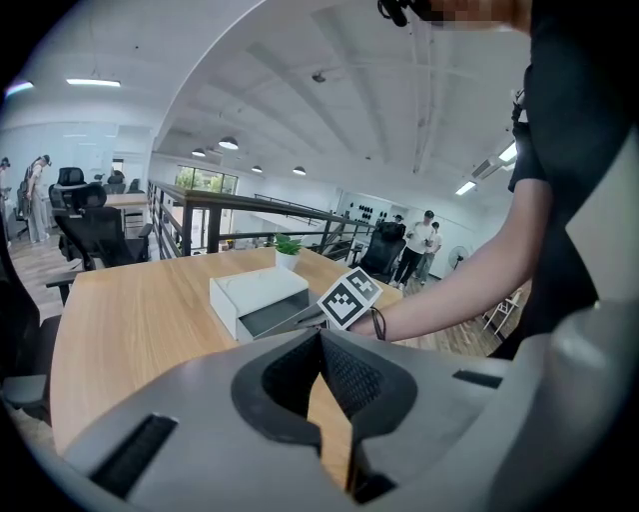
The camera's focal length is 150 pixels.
Operator: Guess how far point (405, 160) is from the lens. Use feet. Roughly is fine.
Robot: 13 feet
Operator: Which is nearer to the camera, would you say: point (392, 182) or point (307, 284)?
Robot: Point (307, 284)
Operator: Checking: how far is point (437, 150) from my camera right now in feet? Roughly is fine.
Robot: 9 feet
Operator: Give the depth of point (242, 302) relative to the camera. Use feet. Roughly is fine.
Robot: 1 foot
